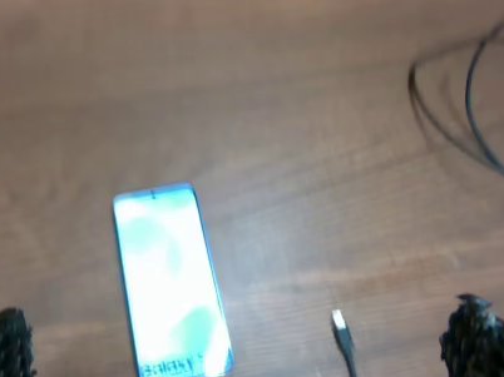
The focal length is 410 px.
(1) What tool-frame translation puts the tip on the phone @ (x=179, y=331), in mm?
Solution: left: 38 millimetres, down: 181 millimetres, forward: 176 millimetres
